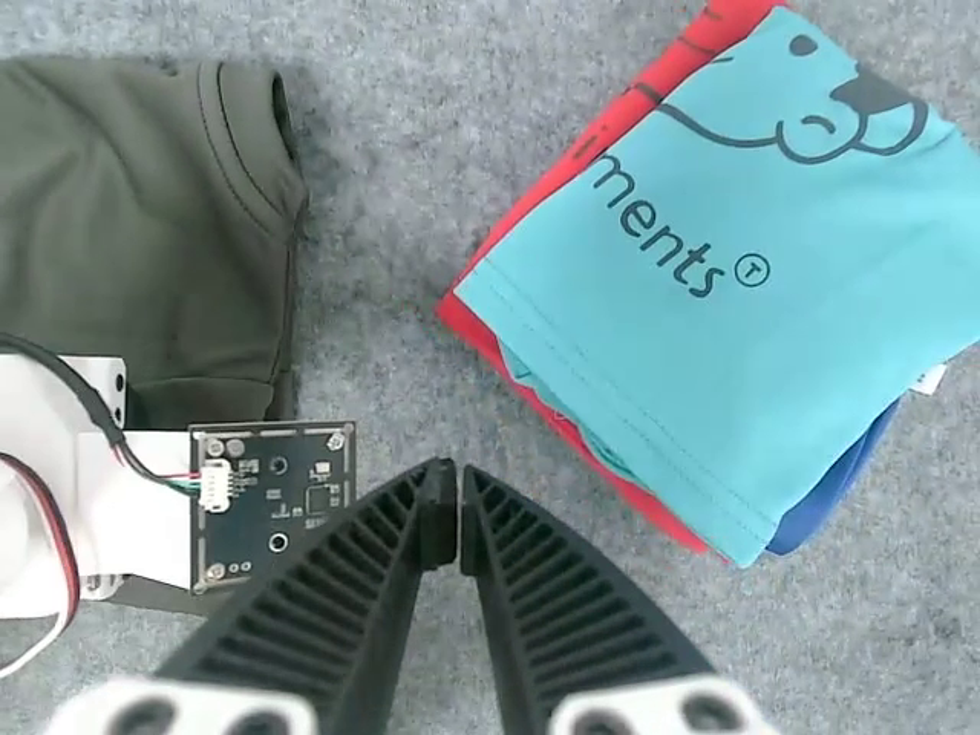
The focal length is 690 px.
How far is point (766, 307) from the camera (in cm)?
23.4
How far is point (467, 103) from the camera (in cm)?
28.8
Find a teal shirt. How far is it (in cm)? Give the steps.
Pixel: (746, 279)
Opposite edges: (590, 437), (925, 105)
Span in pixels = √((925 − 590)² + (437 − 105)²) = 472 px
Actual span ≈ 15.9 cm
Depth = focal length × actual span / span in pixels = 690 × 15.9 / 472 = 23.2 cm
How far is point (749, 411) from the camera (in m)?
0.228
